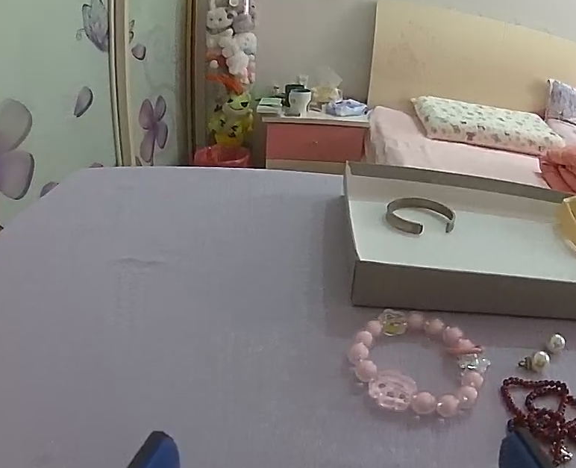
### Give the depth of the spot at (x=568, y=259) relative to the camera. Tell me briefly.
I'd estimate 381 millimetres.

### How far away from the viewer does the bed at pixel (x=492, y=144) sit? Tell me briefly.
Close to 1796 millimetres.

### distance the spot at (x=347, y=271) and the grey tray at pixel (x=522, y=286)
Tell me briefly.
130 millimetres or so.

